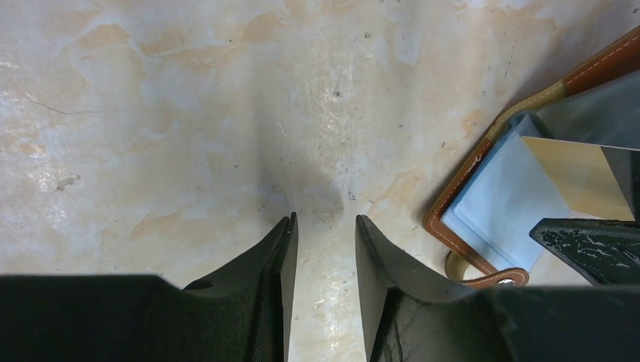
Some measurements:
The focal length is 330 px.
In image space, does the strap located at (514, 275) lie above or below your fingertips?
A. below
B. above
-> A
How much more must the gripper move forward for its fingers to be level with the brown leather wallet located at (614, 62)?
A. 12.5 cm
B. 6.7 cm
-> B
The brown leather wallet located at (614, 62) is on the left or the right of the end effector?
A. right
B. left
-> A
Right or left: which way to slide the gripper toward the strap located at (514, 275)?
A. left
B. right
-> B
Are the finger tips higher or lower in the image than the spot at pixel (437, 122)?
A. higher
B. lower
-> B
